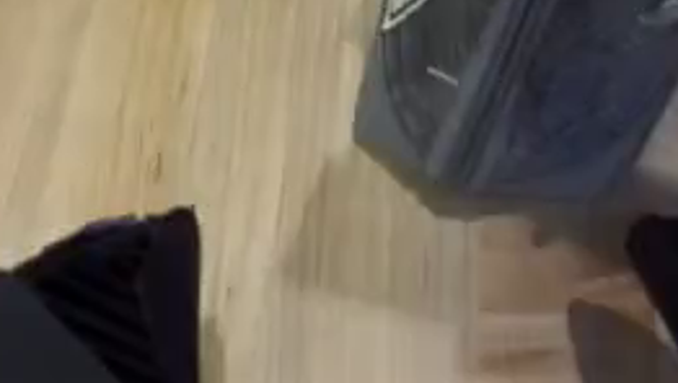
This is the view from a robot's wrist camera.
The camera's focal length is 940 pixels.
In camera coordinates, the surface at <467, 65> has a depth of 24.2 cm.
Between the surface at <151, 109> and the surface at <430, 133>, the one that lies farther from the camera is the surface at <151, 109>.
The depth of the surface at <575, 130> is 25.4 cm.
The z-distance from the camera to the surface at <412, 107> is 26.1 cm.
The surface at <518, 195> sits 26.9 cm from the camera.
